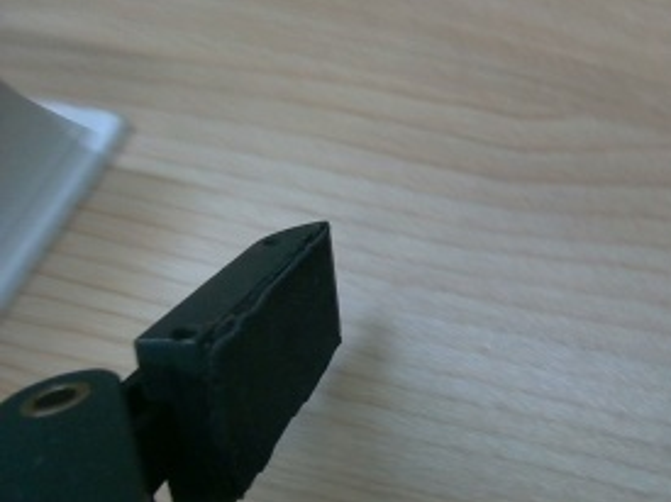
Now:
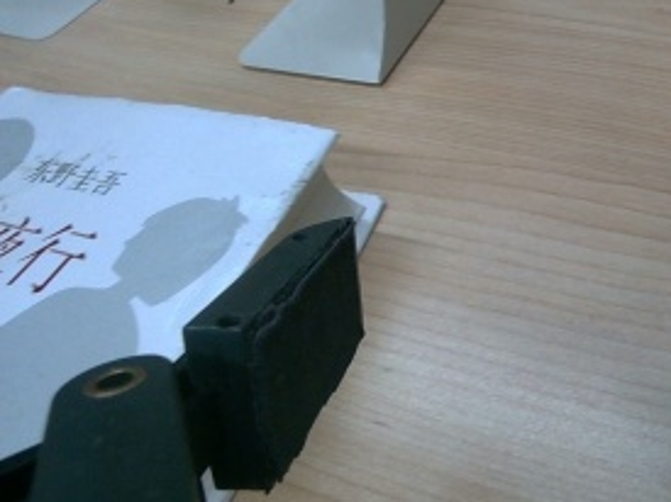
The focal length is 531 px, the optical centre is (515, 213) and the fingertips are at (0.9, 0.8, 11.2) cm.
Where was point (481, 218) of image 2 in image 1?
[266, 147]
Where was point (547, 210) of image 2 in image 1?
[355, 138]
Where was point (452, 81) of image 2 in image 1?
out of view
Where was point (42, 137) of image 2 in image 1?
out of view
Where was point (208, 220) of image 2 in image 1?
out of view
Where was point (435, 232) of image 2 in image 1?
[197, 167]
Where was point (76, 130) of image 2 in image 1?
out of view
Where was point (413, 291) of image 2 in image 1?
[158, 250]
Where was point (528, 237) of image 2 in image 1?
[325, 174]
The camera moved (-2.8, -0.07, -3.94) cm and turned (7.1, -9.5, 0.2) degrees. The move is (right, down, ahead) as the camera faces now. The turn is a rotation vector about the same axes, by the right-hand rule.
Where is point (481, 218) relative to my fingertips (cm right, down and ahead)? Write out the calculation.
In image 1: (266, 147)
Lens distortion: small
Without the rotation = (266, 147) rotated by (-7.1, 9.5, -0.2) degrees = (368, 216)
Parallax in x = 368 - 481 = -113 px
Pixels from centre = 368 - 515 = -147 px
Depth = (focal length × move right - pixels from centre × move ahead) / parallax = (531 × (-2.8) - (-147) × (-3.94)) / (-113) = (-1486.8 - 579.18) / (-113) = -2065.98 / (-113) = 18.3 cm
Right of the camera = (x - centre x) × depth / focal length = (481 - 515) × 18.3 / 531 = -1.2 cm
Down from the camera = (y - centre y) × depth / focal length = (218 - 213) × 18.3 / 531 = 0.2 cm
Offset = (right, down, depth) - fingertips = (-1.2, 0.2, 18.3) - (0.9, 0.8, 11.2) = (-2.1, -0.6, 7.1) cm
Is that point where the fingertips would close? no
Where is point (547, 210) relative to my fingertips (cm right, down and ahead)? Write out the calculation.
In image 1: (355, 138)
Lens distortion: small
Without the rotation = (355, 138) rotated by (-7.1, 9.5, -0.2) degrees = (448, 206)
Parallax in x = 448 - 547 = -99 px
Pixels from centre = 448 - 515 = -67 px
Depth = (focal length × move right - pixels from centre × move ahead) / parallax = (531 × (-2.8) - (-67) × (-3.94)) / (-99) = (-1486.8 - 263.98) / (-99) = -1750.78 / (-99) = 17.7 cm
Right of the camera = (x - centre x) × depth / focal length = (547 - 515) × 17.7 / 531 = 1.1 cm
Down from the camera = (y - centre y) × depth / focal length = (210 - 213) × 17.7 / 531 = -0.1 cm
Offset = (right, down, depth) - fingertips = (1.1, -0.1, 17.7) - (0.9, 0.8, 11.2) = (0.2, -0.9, 6.5) cm
Is that point where the fingertips would close? no
